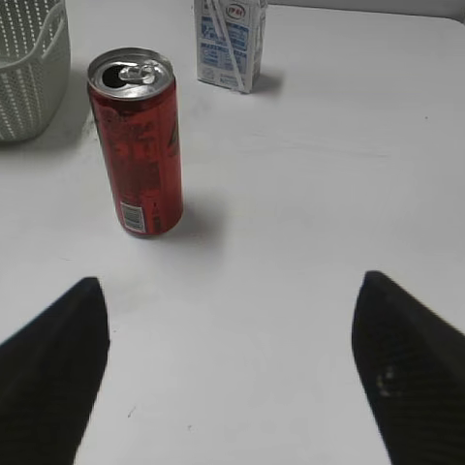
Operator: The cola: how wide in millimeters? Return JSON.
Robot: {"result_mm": 52}
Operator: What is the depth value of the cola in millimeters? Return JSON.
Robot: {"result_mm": 304}
